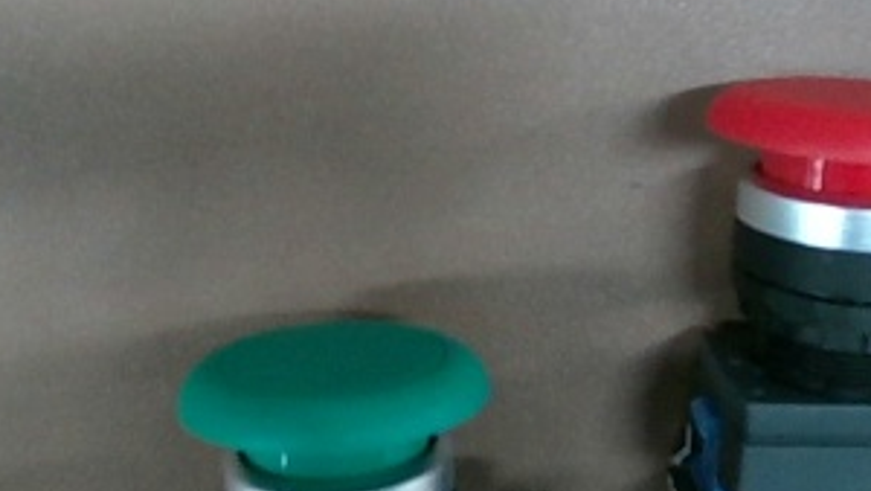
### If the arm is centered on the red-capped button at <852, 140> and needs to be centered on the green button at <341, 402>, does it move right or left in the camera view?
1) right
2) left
2

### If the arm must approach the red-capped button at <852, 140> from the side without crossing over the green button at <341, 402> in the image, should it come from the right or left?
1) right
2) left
1

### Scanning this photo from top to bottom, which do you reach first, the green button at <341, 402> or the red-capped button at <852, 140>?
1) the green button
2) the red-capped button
2

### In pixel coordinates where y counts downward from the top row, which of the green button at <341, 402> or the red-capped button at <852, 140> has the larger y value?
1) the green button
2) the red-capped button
1

